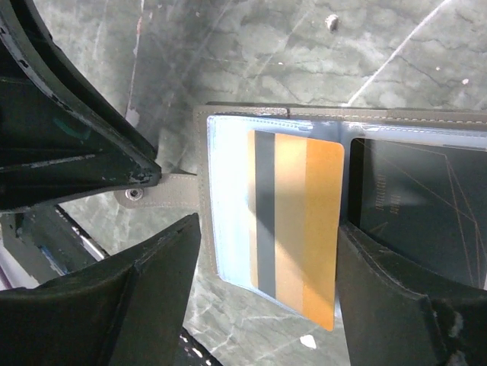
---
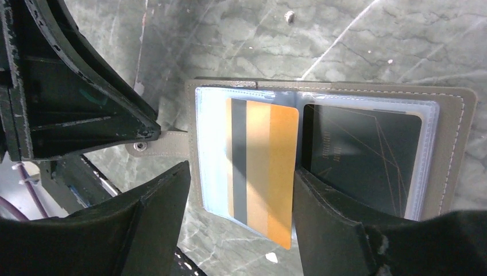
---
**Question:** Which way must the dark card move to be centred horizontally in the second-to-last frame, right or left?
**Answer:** left

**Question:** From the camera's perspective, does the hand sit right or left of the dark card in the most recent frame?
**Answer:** left

